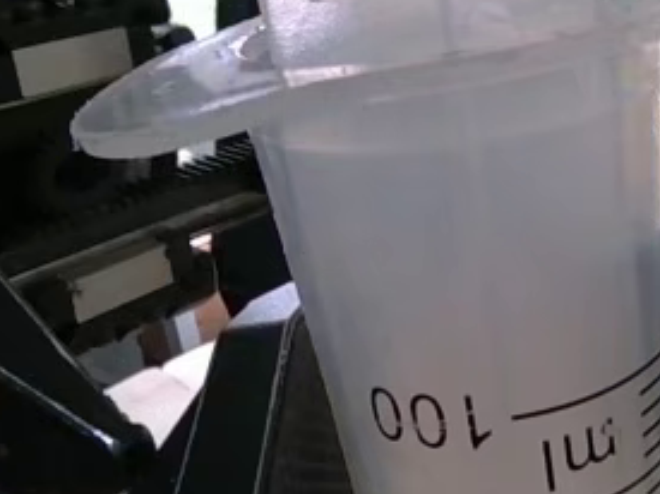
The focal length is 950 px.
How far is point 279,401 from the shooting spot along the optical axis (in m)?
0.075

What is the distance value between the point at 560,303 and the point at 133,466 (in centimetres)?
3.4

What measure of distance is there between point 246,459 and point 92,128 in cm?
3.5

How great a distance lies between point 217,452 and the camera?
7.3cm

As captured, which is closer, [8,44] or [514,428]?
[514,428]

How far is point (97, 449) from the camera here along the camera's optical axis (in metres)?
0.073

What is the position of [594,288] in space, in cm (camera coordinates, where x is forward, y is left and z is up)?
(7.0, -2.0, -0.3)

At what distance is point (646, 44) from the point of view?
69mm

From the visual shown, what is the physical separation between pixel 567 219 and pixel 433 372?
1.6 centimetres

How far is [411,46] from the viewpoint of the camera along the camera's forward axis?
68mm

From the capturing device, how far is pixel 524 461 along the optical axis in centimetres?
7.4

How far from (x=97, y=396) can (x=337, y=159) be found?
2.6 centimetres

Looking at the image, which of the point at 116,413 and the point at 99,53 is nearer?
the point at 116,413

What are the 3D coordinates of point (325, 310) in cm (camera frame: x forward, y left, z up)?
(7.8, 0.0, -0.5)

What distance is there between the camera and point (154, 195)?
0.152m

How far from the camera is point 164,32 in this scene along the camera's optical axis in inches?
6.04

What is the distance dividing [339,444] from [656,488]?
28 millimetres

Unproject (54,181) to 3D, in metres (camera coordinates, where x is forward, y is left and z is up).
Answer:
(0.143, 0.040, 0.010)

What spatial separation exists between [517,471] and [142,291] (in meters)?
0.091

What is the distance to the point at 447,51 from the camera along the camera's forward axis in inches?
2.64
